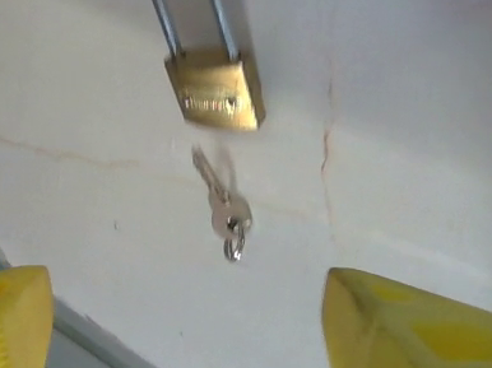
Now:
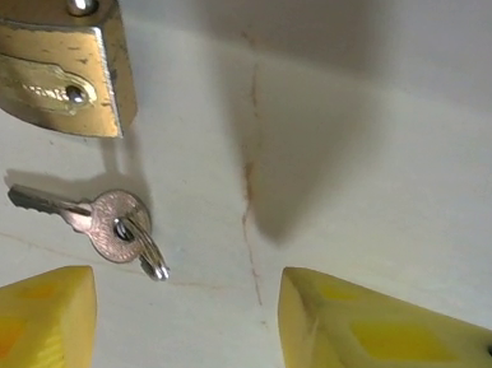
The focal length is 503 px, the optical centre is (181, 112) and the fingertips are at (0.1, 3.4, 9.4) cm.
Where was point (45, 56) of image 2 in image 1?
[216, 84]
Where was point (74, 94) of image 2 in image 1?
[231, 104]
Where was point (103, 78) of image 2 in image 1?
[247, 87]
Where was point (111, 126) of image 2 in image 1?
[251, 120]
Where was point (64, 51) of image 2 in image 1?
[225, 80]
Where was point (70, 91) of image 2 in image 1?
[229, 102]
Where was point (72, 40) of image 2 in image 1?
[229, 74]
